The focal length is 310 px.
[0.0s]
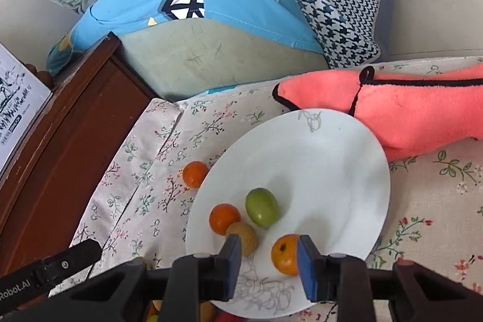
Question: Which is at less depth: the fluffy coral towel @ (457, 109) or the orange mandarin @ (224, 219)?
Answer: the fluffy coral towel

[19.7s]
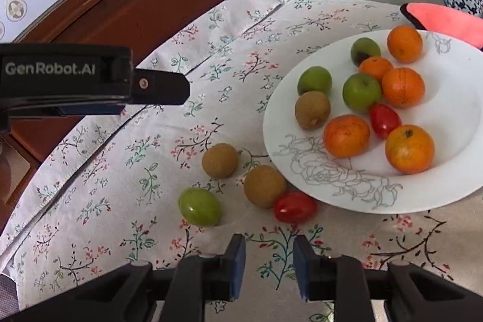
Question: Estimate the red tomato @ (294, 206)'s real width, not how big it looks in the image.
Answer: 2.8 cm

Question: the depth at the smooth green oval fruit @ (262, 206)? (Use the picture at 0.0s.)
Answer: 25.7 cm

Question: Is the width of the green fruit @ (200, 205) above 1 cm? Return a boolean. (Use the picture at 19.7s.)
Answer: true

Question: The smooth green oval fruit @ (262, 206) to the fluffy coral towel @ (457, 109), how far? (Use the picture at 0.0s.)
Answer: 17.4 cm

